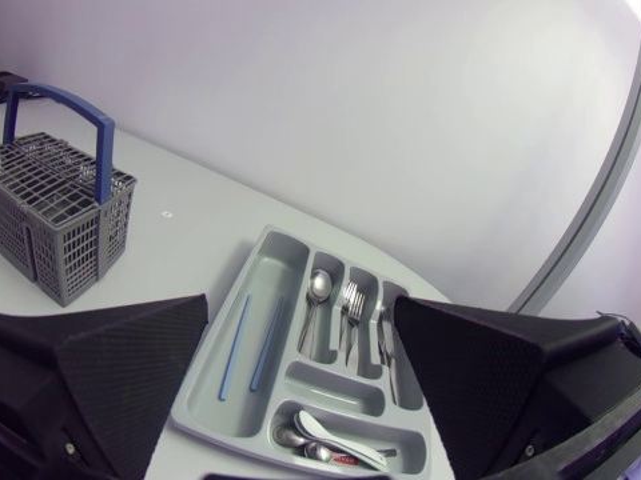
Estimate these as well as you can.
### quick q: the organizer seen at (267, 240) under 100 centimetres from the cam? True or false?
true

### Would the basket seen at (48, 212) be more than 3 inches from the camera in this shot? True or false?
true

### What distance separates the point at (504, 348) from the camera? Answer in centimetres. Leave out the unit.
5.1

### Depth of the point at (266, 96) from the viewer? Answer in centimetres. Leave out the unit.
65.1

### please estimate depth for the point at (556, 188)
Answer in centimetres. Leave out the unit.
68.2

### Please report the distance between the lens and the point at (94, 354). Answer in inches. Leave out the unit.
1.7

